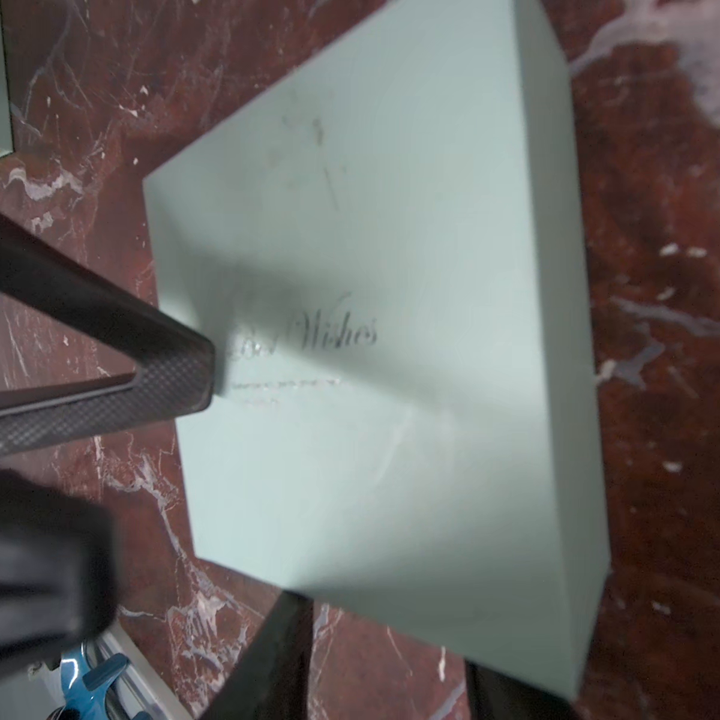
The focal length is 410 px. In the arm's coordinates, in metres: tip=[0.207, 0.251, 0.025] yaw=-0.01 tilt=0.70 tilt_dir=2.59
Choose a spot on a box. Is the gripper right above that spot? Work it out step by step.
Box: pixel (366, 231)
Going straight down, the gripper lands at: (424, 556)
Error right in the image: about 0.008 m (as if seen from straight overhead; perspective puts the point's pixel left of the landing spot)
Error up in the image: about 0.074 m
Image right, in the arm's axes = (cos(yaw), sin(yaw)) = (cos(-0.01), sin(-0.01)) = (1.000, -0.010)
Image up, in the arm's axes = (-sin(yaw), cos(yaw)) = (0.010, 1.000)
Move = error right * image right + error up * image up = 0.008 * (1.000, -0.010) + 0.074 * (0.010, 1.000) = (0.009, 0.074) m
Goal = tip + move = (0.207, 0.251) + (0.009, 0.074) = (0.216, 0.325) m
Distance to move = sqrt(0.009^2 + 0.074^2) = 0.075 m
Lined up (within 0.02 m)? 0.075 >= 0.02, so no
